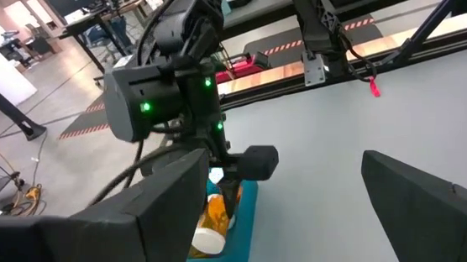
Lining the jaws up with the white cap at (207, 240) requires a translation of 0.078 m left and 0.211 m down.
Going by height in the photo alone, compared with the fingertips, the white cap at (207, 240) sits lower.
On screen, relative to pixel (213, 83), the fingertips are lower.
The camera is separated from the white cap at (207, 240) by 0.340 m.
